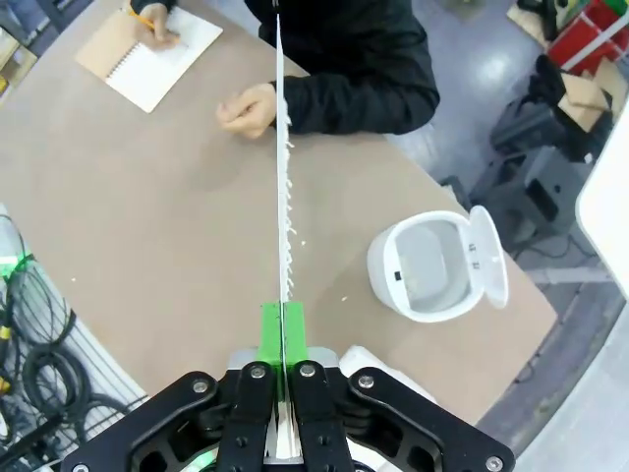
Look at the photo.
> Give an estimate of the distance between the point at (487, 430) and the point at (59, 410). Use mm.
Looks like 1681 millimeters.
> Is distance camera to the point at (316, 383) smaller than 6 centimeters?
No
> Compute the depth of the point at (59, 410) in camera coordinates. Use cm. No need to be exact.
About 64 centimeters.
